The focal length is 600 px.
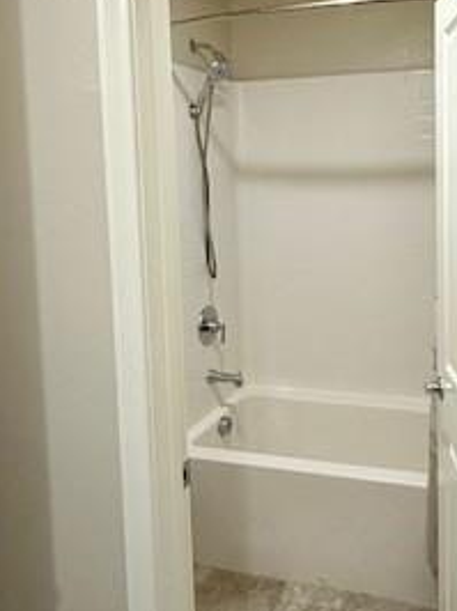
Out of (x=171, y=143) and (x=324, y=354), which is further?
(x=324, y=354)

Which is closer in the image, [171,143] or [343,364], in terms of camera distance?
[171,143]

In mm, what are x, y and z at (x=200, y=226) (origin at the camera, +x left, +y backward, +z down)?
(103, -2711, -368)

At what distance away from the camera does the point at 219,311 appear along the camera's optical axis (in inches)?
115

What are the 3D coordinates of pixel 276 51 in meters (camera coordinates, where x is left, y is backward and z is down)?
(-0.23, -2.77, -1.23)

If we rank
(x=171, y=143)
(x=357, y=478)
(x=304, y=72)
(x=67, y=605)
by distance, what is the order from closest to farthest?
(x=171, y=143), (x=67, y=605), (x=357, y=478), (x=304, y=72)

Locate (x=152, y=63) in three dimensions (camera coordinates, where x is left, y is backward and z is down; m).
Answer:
(0.14, -1.15, -0.47)

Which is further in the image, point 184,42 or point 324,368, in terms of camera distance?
point 324,368

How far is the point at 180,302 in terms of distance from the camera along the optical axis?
51.2 inches

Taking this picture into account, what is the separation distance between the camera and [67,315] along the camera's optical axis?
1.31 meters

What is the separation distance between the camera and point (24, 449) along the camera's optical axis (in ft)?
4.68

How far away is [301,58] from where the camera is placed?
8.94ft

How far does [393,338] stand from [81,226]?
6.21 feet

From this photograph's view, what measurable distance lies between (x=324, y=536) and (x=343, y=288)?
1092 mm

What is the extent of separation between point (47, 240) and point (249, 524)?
5.11ft

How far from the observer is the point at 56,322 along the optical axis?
1.33 meters

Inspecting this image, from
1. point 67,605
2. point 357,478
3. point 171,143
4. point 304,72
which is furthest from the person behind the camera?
point 304,72

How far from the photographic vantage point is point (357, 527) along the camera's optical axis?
223cm

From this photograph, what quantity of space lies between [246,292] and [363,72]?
123cm

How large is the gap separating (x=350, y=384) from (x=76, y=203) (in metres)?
1.99

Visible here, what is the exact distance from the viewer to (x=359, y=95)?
8.71 feet

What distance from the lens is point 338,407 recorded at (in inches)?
115

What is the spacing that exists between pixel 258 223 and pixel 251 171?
0.87ft
